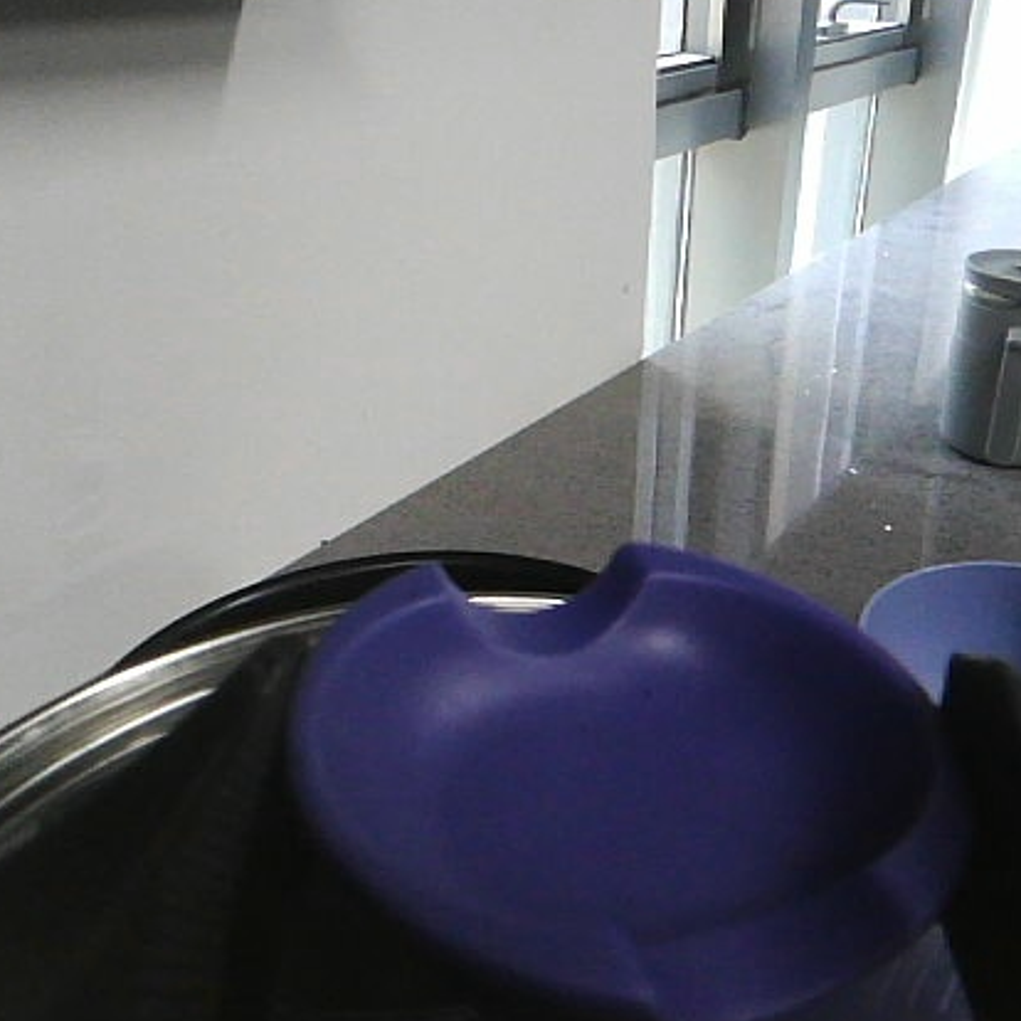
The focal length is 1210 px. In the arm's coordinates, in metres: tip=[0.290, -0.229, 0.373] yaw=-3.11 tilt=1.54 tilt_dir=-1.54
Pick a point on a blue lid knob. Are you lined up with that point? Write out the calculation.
Blue lid knob: pixel (590, 746)
Spot straight below the gripper: (633, 732)
Error right in the picture ≈ -0.003 m
Error up in the picture ≈ -0.010 m
Picture right, in the arm's axes = (cos(yaw), sin(yaw)) = (cos(-3.11), sin(-3.11)) = (-1.000, -0.032)
Picture up, in the arm's axes = (-sin(yaw), cos(yaw)) = (0.032, -1.000)
Move = error right * picture right + error up * picture up = -0.003 * (-1.000, -0.032) + (-0.010) * (0.032, -1.000) = (0.003, 0.010) m
Target = tip + move = (0.290, -0.229) + (0.003, 0.010) = (0.293, -0.219) m
Length of the move = sqrt(0.003^2 + 0.010^2) = 0.010 m
Lined up (within 0.02 m)? 0.010 < 0.02, so yes
